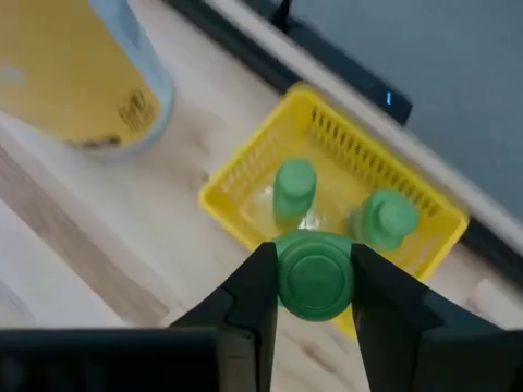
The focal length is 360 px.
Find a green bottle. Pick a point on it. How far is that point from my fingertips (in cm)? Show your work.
Where the fingertips would meet: at (314, 257), depth: about 10.9 cm
Green bottle: at (314, 277), depth: about 9.2 cm
Ahead = object depth - fingertip depth = 9.2 - 10.9 = -1.7 cm
Right of the fingertips: about -0.2 cm
Down from the fingertips: about 0.2 cm
Total distance = sqrt(ahead^2 + right^2 + down^2) = sqrt((-1.7)^2 + (-0.2)^2 + 0.2^2) = 1.7 cm
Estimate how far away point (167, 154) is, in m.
0.305
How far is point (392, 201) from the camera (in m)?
0.201
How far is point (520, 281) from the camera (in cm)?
27.6
